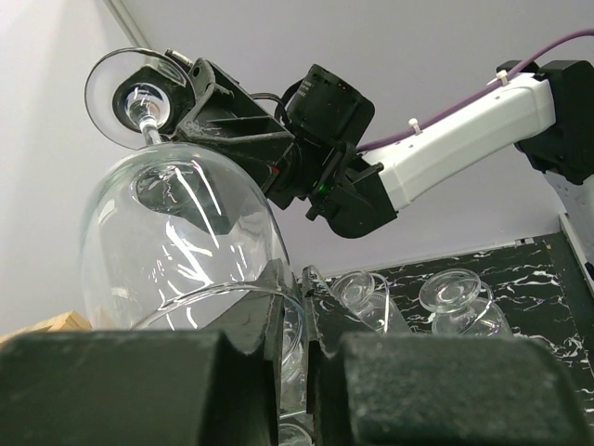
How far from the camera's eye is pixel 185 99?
0.24 meters

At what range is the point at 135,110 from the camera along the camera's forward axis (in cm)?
23.0

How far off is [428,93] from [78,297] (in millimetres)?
756

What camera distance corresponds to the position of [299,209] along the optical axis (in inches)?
39.57

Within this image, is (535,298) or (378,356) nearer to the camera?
(378,356)

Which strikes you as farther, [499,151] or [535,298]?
[499,151]

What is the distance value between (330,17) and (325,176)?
1.676 feet

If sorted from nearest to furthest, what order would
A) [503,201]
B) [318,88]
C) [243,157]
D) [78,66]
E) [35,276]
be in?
[243,157] < [318,88] < [35,276] < [78,66] < [503,201]

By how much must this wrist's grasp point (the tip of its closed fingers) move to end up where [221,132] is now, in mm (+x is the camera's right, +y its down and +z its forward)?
(-42, -72, 55)

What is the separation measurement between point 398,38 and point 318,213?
1.684ft

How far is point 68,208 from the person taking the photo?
24.74 inches

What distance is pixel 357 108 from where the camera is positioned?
12.42 inches

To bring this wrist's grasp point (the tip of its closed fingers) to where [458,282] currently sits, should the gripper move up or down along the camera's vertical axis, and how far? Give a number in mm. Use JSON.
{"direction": "down", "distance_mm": 33}

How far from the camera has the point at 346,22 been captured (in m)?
0.70

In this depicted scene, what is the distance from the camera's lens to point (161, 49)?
0.84 m

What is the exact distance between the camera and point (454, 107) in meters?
0.36

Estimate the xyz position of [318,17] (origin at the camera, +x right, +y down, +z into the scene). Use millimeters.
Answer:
(40, -410, 705)

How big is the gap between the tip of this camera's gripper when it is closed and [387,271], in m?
0.81

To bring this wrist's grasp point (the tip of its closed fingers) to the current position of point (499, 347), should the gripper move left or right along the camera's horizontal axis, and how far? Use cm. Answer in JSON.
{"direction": "right", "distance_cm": 2.1}

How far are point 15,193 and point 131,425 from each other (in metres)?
0.69

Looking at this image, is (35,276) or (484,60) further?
(484,60)

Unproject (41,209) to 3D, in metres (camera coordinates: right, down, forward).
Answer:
(-0.423, -0.028, 0.589)

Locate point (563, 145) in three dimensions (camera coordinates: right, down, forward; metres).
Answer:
(0.261, -0.079, 0.351)

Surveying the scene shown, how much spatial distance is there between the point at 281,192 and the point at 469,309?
0.20 meters

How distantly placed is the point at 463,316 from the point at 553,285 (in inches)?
18.81

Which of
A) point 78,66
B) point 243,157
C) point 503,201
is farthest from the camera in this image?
point 503,201

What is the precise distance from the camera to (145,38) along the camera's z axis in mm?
836
